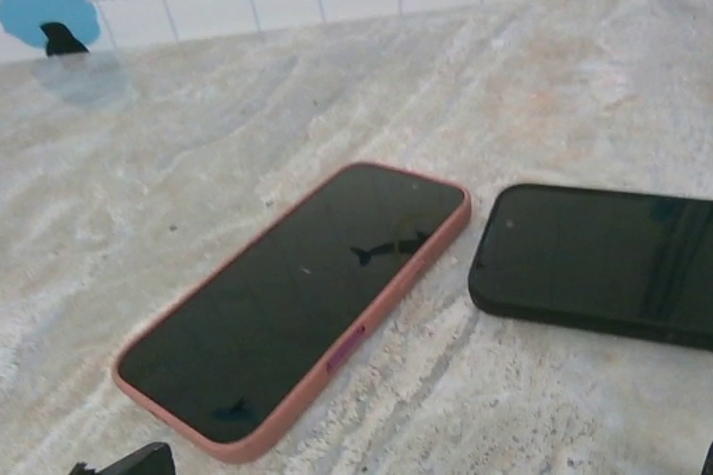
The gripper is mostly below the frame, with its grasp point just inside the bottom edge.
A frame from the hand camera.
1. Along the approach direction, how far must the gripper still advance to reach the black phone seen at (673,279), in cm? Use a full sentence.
Along the tool axis, the black phone seen at (673,279) sits beyond the tool tip by 10.5 centimeters.
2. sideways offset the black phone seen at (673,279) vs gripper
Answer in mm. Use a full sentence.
Measured left/right from the fingertips, the black phone seen at (673,279) sits 85 millimeters right.
